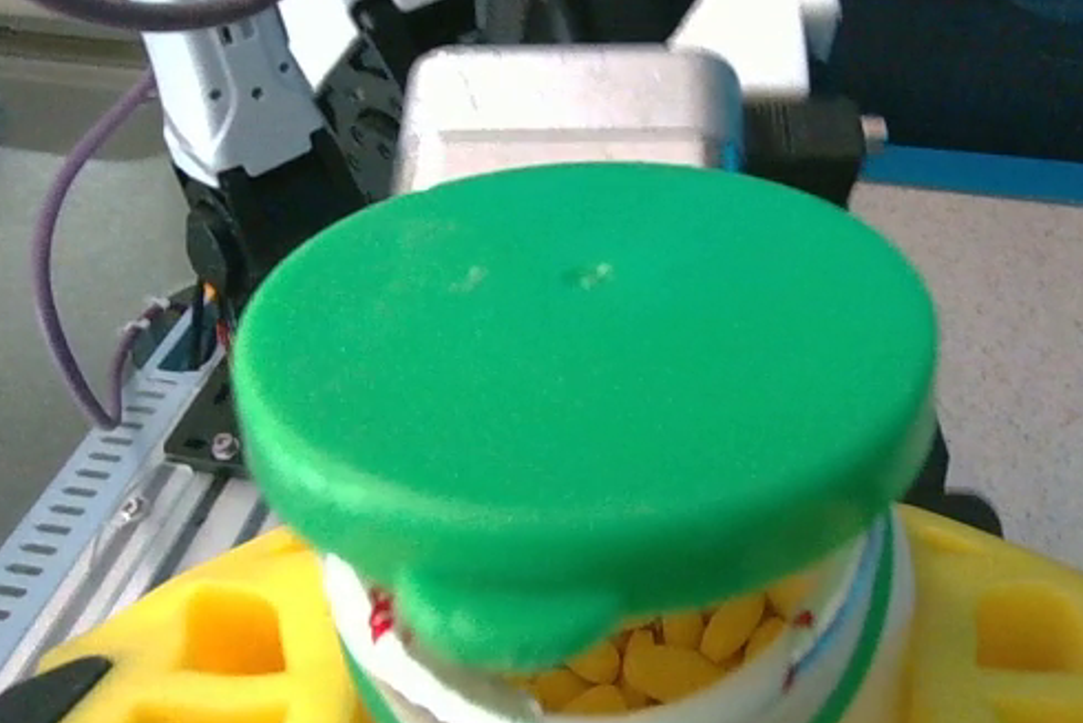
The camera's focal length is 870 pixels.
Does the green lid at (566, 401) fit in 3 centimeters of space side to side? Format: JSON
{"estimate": false}
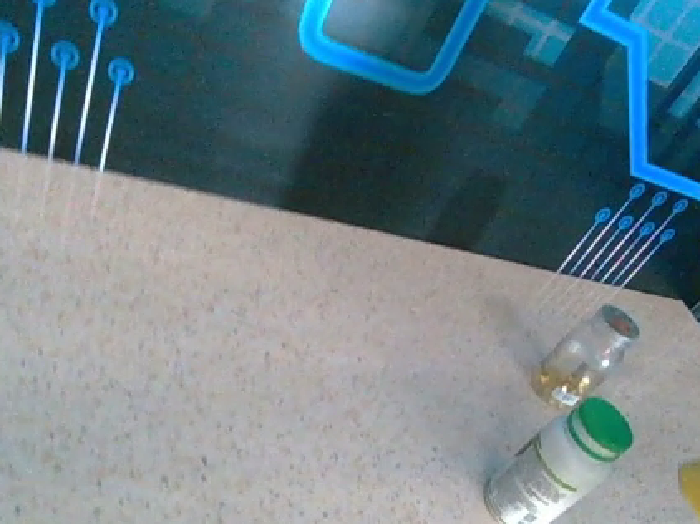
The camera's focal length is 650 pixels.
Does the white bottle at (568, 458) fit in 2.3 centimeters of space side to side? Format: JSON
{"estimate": false}
